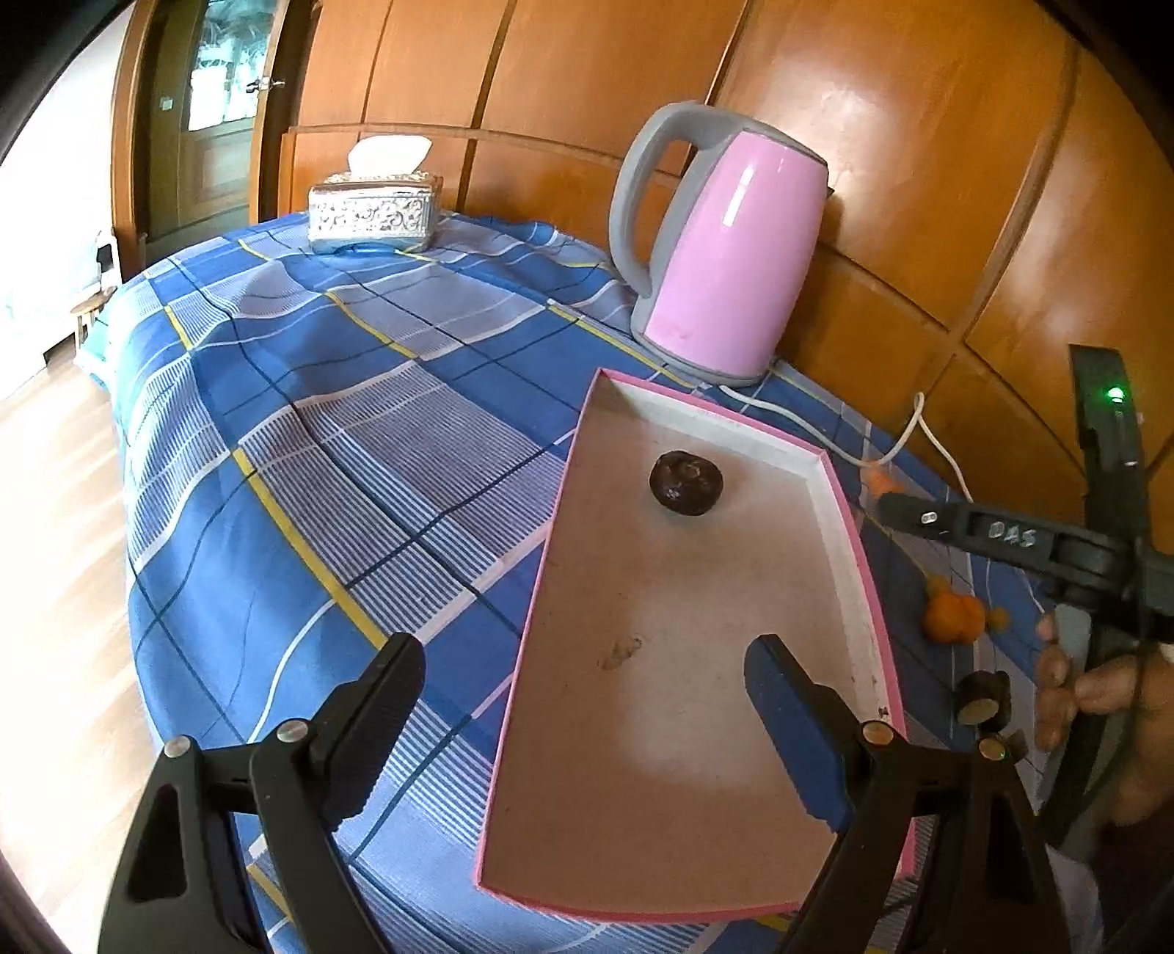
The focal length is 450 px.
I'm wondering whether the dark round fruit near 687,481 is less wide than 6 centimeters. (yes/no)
Yes.
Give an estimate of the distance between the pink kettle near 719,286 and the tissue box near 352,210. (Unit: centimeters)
44.8 centimeters.
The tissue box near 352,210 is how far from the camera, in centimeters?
41.2 centimeters.
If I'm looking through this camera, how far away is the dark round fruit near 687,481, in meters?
0.249 meters.
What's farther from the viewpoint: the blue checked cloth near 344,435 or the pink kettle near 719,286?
The pink kettle.
